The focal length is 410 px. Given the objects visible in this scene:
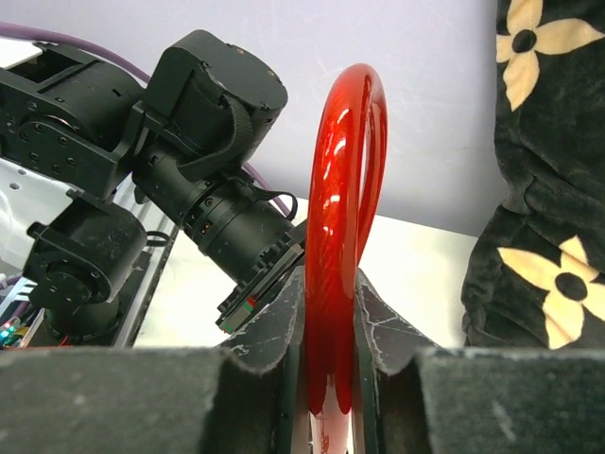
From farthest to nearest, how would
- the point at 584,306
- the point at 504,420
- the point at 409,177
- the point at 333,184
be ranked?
the point at 409,177, the point at 584,306, the point at 333,184, the point at 504,420

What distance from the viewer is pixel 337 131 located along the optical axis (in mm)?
102

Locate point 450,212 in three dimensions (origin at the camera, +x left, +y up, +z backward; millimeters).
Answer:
(-267, 26, -718)

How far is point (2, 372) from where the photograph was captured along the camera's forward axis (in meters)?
0.04

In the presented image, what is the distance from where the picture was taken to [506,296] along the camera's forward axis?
0.48 meters

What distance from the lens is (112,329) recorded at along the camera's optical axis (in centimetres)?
42.6

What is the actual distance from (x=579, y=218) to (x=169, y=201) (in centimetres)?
43.5

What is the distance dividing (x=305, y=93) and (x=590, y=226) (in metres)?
0.41

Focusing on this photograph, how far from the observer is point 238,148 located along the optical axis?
0.809 ft

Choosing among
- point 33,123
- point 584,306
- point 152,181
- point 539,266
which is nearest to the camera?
point 33,123

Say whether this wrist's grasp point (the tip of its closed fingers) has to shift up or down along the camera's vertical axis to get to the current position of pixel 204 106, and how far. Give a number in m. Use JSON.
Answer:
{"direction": "up", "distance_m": 0.086}

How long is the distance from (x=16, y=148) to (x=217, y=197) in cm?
12.0

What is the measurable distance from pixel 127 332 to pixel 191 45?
319 millimetres

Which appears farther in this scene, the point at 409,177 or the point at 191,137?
the point at 409,177

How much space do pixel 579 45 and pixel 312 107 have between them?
1.136 ft

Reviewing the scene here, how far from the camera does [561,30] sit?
1.472ft

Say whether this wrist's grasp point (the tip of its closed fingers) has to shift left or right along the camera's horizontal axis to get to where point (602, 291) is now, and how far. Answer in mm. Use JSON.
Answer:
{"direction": "right", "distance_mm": 323}

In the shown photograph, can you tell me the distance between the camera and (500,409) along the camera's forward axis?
0.100 feet

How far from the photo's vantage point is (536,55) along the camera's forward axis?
1.572ft

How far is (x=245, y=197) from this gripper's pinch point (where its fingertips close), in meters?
0.14

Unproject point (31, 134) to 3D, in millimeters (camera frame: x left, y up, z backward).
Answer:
(155, 53, -246)

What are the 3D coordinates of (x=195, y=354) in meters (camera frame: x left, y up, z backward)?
(0.009, -0.011, -0.036)

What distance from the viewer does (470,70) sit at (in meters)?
0.56

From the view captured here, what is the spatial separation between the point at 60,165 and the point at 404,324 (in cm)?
24.4

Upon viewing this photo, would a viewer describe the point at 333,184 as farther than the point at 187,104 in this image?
No

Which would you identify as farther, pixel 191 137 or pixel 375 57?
pixel 375 57

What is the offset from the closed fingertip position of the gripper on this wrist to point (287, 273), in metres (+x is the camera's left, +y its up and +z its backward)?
(0.019, -0.010, -0.091)
